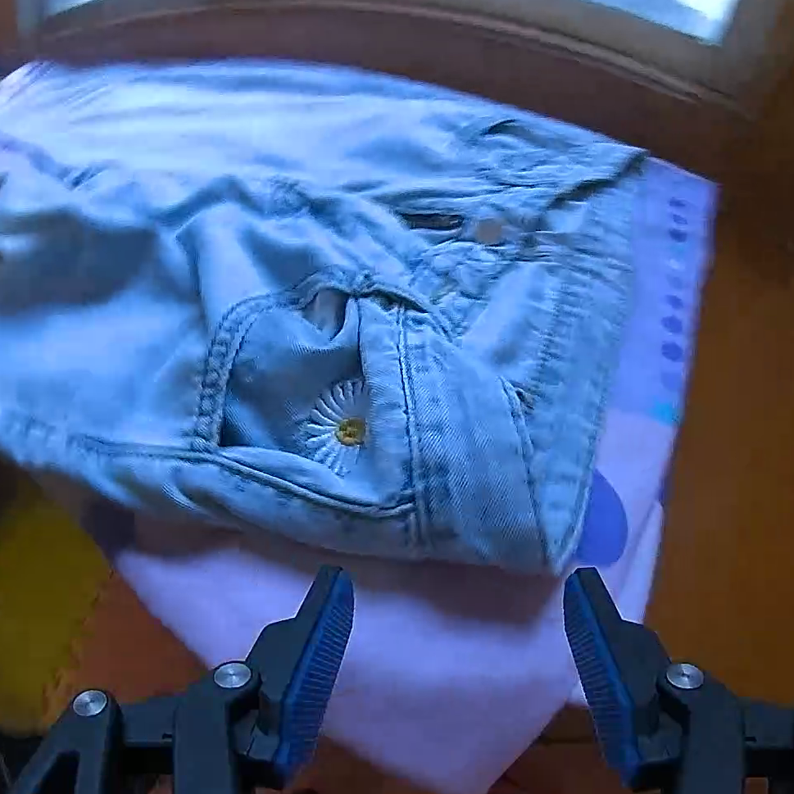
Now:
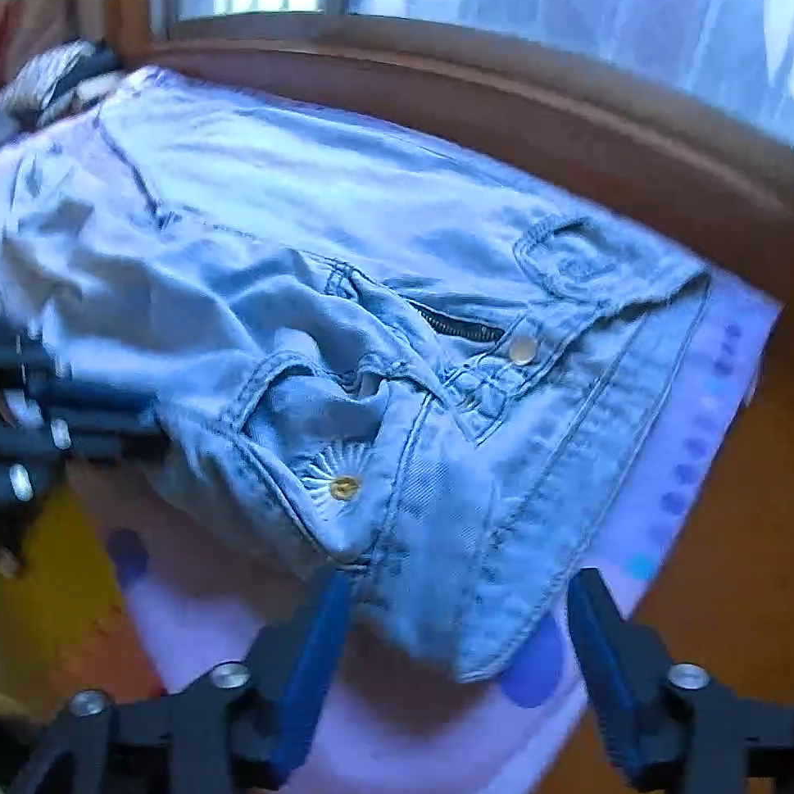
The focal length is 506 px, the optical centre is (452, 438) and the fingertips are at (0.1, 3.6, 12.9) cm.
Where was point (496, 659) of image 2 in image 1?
[573, 532]
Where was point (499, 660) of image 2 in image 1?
[575, 532]
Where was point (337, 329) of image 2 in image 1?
[285, 250]
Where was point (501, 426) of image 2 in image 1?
[488, 304]
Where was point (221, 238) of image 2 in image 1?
[147, 179]
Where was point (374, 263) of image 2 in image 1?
[316, 174]
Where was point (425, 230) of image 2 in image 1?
[357, 144]
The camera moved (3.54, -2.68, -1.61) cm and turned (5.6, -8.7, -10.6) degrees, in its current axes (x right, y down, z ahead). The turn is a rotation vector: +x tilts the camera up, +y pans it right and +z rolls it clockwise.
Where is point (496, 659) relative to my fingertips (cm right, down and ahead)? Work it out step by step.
Match in image 1: (573, 532)
Lens distortion: noticeable, but triangulation still works here
Corrected for the turn = (573, 532) rotated by (-5.6, 8.7, 10.6) degrees = (636, 620)
Parallax in x = 636 − 496 = 140 px
Pixels from centre = 636 − 452 = 184 px
Depth = (focal length × move right − pixels from centre × move ahead) / parallax = (506 × 3.54 − 184 × (-1.61)) / 140 = (1791.24 − (-296.24)) / 140 = 2087.48 / 140 = 14.9 cm
Right of the camera ≈ 1.4 cm
Down from the camera ≈ 7.0 cm
Offset = (right, down, depth) − fingertips = (1.4, 7.0, 14.9) − (0.1, 3.6, 12.9) = (1.3, 3.4, 2.0) cm
Between the fingers? no
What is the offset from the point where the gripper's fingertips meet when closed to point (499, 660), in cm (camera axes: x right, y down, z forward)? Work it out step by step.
Match in image 1: (575, 532)
Lens distortion: noticeable, but triangulation still works here
Corrected for the turn = (575, 532) rotated by (-5.6, 8.7, 10.6) degrees = (638, 620)
Parallax in x = 638 − 499 = 139 px
Pixels from centre = 638 − 452 = 186 px
Depth = (focal length × move right − pixels from centre × move ahead) / parallax = (506 × 3.54 − 186 × (-1.61)) / 139 = (1791.24 − (-299.46)) / 139 = 2090.7 / 139 = 15.0 cm
Right of the camera ≈ 1.5 cm
Down from the camera ≈ 7.1 cm
Offset = (right, down, depth) − fingertips = (1.5, 7.1, 15.0) − (0.1, 3.6, 12.9) = (1.4, 3.5, 2.1) cm
Between the fingers? no
